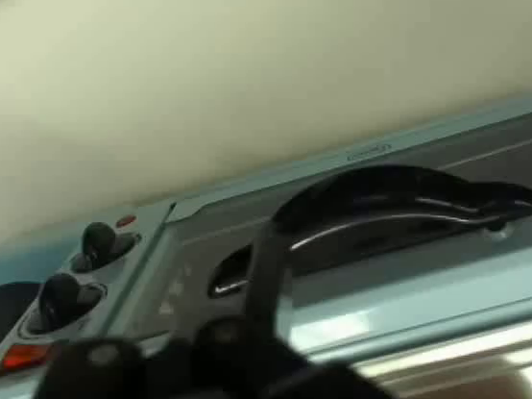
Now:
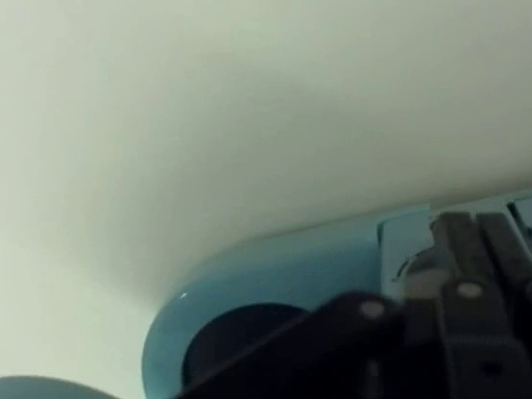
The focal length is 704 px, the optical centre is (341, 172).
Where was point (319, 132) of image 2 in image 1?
[55, 155]
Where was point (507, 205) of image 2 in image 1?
[171, 204]
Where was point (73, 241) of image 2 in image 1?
out of view
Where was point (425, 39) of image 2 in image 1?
[116, 87]
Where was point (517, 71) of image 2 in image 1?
[185, 106]
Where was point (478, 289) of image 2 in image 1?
on the gripper
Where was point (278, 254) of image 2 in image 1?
[24, 246]
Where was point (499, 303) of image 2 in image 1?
on the gripper
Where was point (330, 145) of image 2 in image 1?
[65, 164]
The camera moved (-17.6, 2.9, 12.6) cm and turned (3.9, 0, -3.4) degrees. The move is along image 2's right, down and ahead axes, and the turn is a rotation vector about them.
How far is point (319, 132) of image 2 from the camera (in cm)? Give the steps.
Same point in image 1: (55, 155)
Lens distortion: small
Corrected for the turn = (55, 155) rotated by (-3.9, 0, 3.4) degrees = (55, 186)
Shift in x = 55 − 319 = -264 px
Pixels from centre = 55 − 341 = -286 px
Depth = (focal length × move right − pixels from centre × move ahead) / shift = (704 × (-17.6) − (-286) × 12.6) / (-264) = (-12390.4 − (-3603.6)) / (-264) = -8786.8 / (-264) = 33.3 cm
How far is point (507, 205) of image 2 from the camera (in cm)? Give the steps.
Same point in image 1: (171, 204)
Lens distortion: small
Corrected for the turn = (171, 204) rotated by (-3.9, 0, 3.4) degrees = (167, 242)
Shift in x = 167 − 507 = -340 px
Pixels from centre = 167 − 341 = -174 px
Depth = (focal length × move right − pixels from centre × move ahead) / shift = (704 × (-17.6) − (-174) × 12.6) / (-340) = (-12390.4 − (-2192.4)) / (-340) = -10198 / (-340) = 30.0 cm
